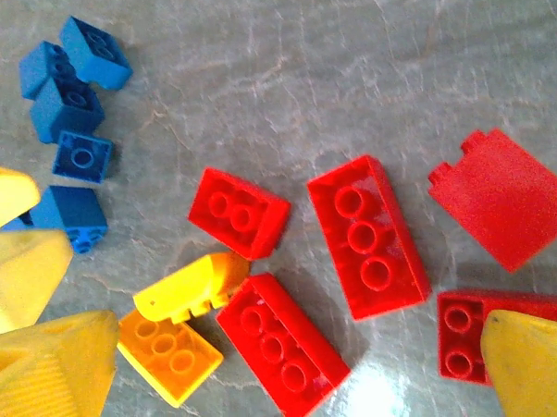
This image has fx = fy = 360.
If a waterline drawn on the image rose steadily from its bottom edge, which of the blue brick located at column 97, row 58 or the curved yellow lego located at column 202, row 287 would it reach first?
the curved yellow lego
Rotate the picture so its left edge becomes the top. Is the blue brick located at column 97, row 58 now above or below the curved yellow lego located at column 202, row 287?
above
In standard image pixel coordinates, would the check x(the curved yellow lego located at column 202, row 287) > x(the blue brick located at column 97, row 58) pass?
yes
